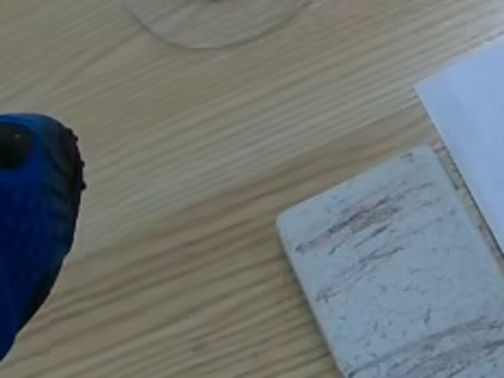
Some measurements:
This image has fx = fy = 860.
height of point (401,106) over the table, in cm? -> 0.0
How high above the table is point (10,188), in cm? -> 20.3
